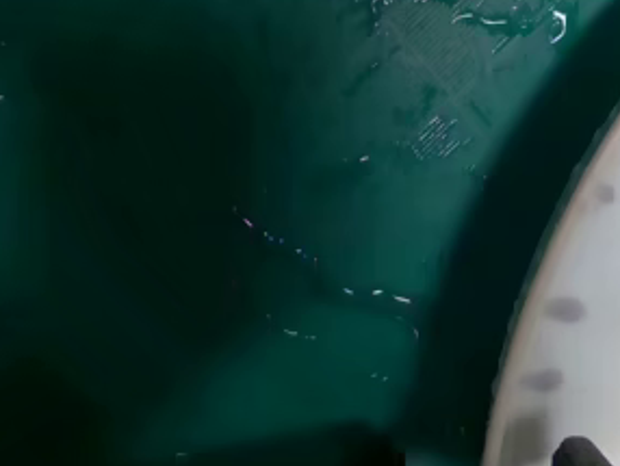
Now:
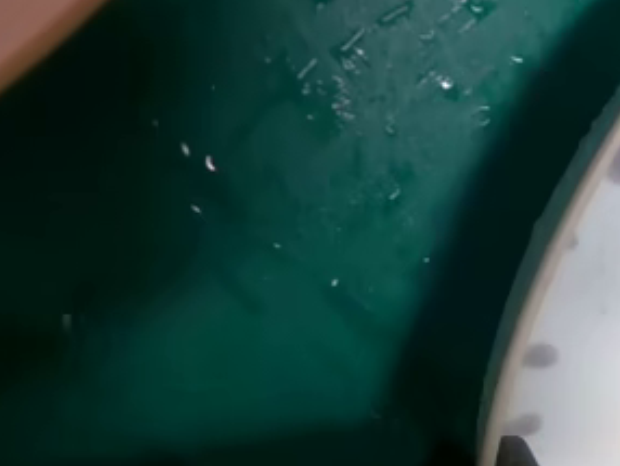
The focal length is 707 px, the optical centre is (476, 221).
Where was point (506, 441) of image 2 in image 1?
on the gripper
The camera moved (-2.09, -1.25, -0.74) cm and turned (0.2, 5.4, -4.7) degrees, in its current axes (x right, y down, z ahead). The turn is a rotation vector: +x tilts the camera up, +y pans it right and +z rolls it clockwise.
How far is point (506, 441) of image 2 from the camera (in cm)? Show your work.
In image 1: it moves with the camera, so can't triangulate
Estimated depth ≈ 8.9 cm
